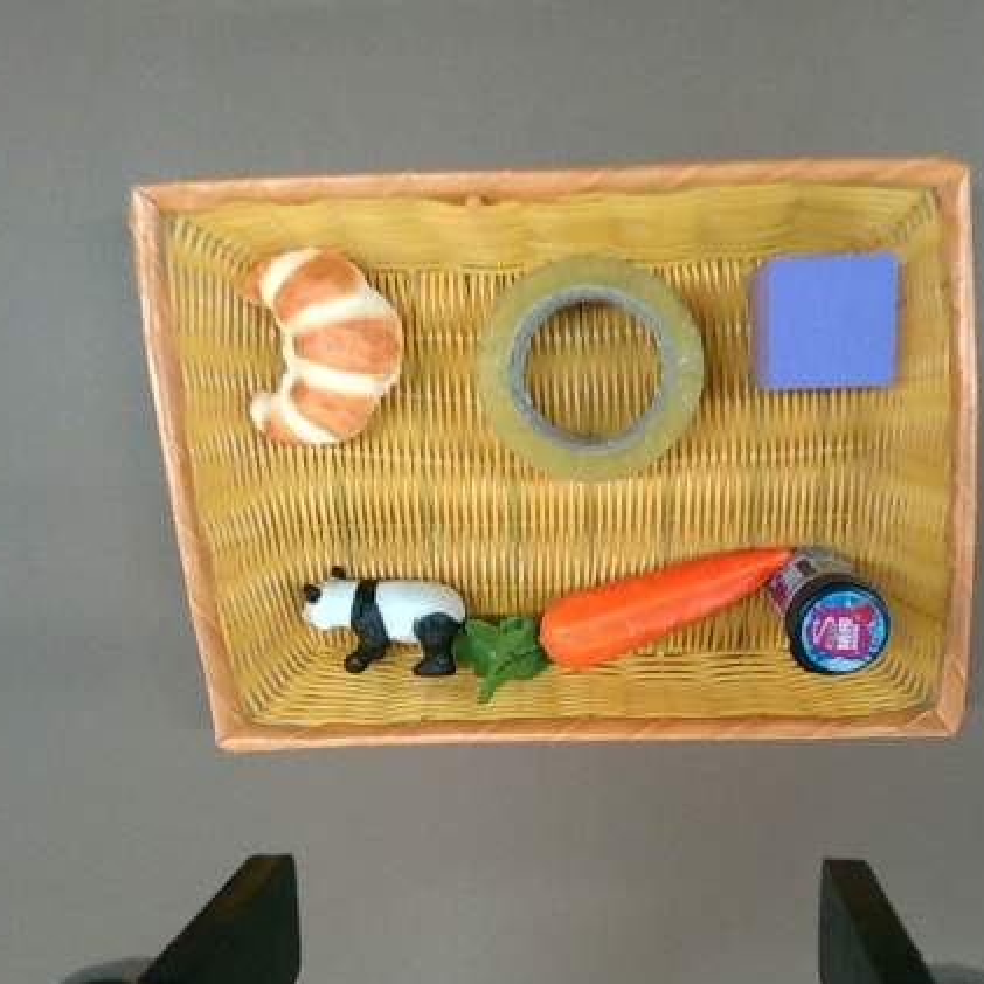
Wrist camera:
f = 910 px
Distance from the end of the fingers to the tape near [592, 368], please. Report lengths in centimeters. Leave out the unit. 37.4
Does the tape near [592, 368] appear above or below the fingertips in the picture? above
